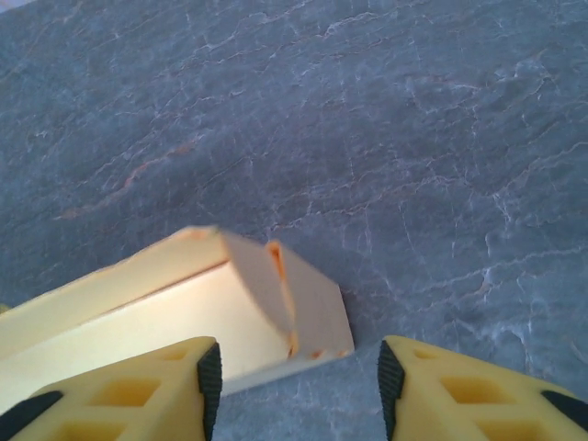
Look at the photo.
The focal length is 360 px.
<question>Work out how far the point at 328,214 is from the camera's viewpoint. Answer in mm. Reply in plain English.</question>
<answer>About 242 mm.</answer>
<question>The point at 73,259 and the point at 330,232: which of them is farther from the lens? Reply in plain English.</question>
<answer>The point at 73,259, it's more distant.</answer>
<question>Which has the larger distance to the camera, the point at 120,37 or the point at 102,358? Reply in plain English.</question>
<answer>It would be the point at 120,37.</answer>
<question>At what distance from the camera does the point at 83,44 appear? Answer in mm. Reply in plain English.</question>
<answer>That's 422 mm.</answer>
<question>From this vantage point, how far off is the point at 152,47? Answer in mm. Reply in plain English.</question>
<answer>Around 368 mm.</answer>
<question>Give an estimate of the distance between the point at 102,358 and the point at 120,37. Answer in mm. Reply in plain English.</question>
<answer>Around 380 mm, point to point.</answer>
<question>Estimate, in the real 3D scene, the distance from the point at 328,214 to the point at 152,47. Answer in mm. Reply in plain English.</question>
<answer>The distance is about 274 mm.</answer>
